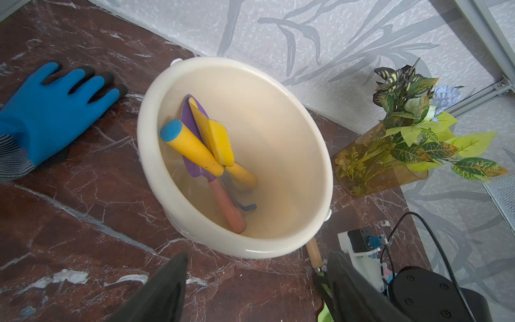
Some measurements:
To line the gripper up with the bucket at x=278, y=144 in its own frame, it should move 4 centimeters right and 3 centimeters down.
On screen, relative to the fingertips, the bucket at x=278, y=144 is higher.
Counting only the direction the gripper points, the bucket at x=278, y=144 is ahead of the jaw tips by 22 centimeters.
